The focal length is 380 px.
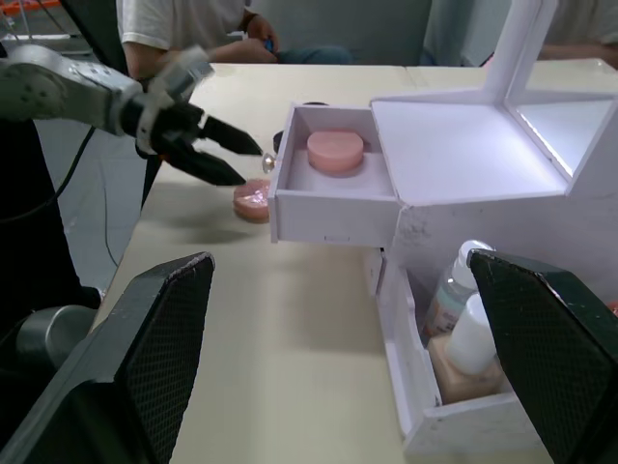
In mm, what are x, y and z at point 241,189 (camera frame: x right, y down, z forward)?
(-75, -46, 427)

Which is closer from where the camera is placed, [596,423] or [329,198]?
[596,423]

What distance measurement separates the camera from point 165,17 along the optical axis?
2.930 ft

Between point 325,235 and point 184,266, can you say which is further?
point 325,235

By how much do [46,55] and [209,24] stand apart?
0.718 metres

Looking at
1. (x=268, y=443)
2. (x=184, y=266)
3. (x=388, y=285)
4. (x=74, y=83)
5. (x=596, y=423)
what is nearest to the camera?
(x=596, y=423)

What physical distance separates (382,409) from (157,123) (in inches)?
12.59

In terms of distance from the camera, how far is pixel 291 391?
268mm

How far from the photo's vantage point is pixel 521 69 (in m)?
0.347

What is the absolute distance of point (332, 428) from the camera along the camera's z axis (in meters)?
0.249

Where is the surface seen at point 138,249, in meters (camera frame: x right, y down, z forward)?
(-0.169, 0.019, 0.376)

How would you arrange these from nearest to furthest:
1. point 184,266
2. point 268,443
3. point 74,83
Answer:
point 184,266 < point 268,443 < point 74,83

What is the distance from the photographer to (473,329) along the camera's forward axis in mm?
197

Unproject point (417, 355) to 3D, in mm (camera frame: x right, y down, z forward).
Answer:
(67, 76, 233)

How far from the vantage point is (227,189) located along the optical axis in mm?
449

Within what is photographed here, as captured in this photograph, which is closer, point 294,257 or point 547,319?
point 547,319

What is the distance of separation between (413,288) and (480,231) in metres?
0.066

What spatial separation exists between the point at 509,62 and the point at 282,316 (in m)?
0.307

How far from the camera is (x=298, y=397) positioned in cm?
26.4

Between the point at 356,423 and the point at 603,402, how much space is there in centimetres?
21.6

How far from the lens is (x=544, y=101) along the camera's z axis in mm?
327

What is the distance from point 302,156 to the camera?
35.6 cm
